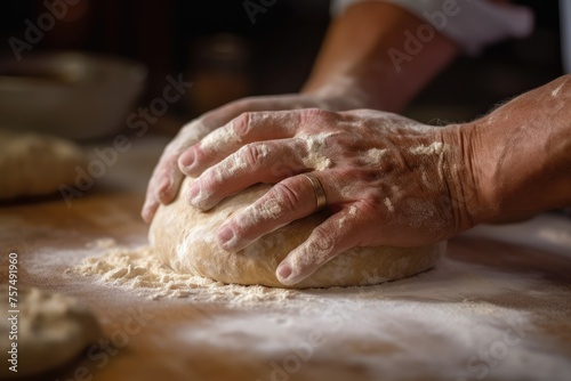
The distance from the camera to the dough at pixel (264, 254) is 63.8 centimetres.
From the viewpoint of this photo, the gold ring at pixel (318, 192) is 63.2 centimetres away.
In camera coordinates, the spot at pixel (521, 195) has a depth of 64.3 centimetres.
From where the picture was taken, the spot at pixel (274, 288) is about 64.5 centimetres away.
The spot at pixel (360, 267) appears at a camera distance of 64.8 centimetres.
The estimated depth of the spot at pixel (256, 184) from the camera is 66.3 centimetres.
